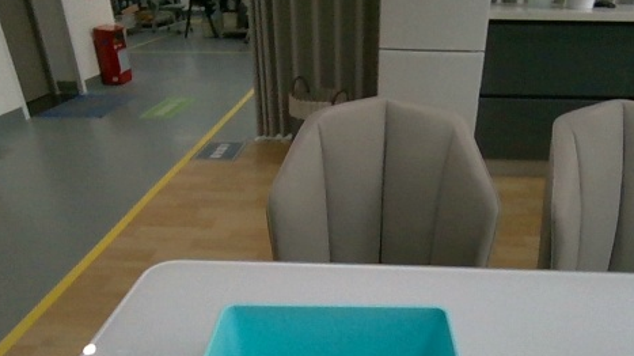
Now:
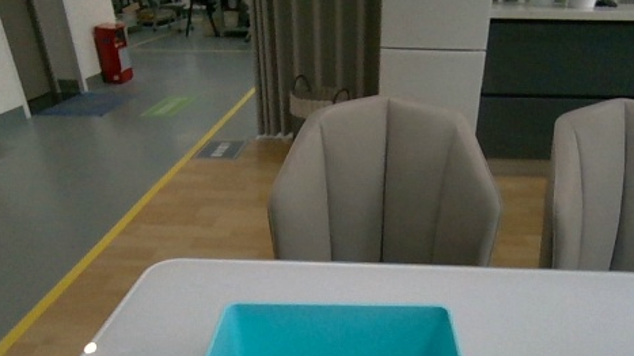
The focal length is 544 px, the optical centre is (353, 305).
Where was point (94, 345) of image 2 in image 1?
[93, 347]
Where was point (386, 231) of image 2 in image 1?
[385, 233]
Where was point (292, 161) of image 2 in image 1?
[291, 162]
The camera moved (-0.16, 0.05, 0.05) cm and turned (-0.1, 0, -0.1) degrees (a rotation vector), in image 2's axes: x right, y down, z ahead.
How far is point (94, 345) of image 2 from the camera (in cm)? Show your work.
Match in image 1: (93, 347)
Lens distortion: small
Corrected for the turn = (93, 347) rotated by (0.1, 0, 0.1) degrees = (93, 346)
Parallax in x = 93 - 94 = -1 px, too small to triangulate
Estimated depth: about 70.9 cm
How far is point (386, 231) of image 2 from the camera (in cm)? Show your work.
Match in image 1: (385, 233)
Lens distortion: small
Corrected for the turn = (385, 233) rotated by (0.1, 0, 0.1) degrees = (385, 232)
Parallax in x = 385 - 386 = -1 px, too small to triangulate
Estimated depth: about 100.9 cm
